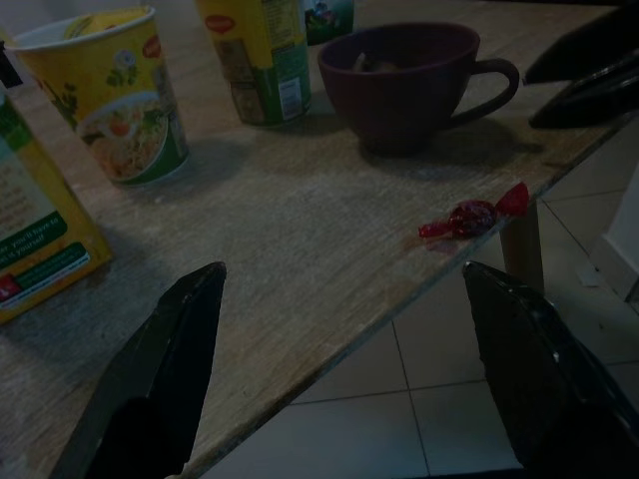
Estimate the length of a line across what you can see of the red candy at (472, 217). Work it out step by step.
Physical size ≈ 6.6 cm
Opposite edges: (419, 235), (528, 199)
Size in pixels = sqrt((528 - 419)^2 + (235 - 199)^2) = 115 px
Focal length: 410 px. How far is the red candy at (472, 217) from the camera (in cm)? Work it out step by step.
Depth = focal length * physical size / size in pixels = 410 * 6.6 / 115 = 23.5 cm
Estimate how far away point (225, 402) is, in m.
0.17
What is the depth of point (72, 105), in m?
0.26
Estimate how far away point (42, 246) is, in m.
0.21
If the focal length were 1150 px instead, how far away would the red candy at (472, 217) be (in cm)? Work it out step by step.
Depth = focal length * physical size / size in pixels = 1150 * 6.6 / 115 = 66.0 cm
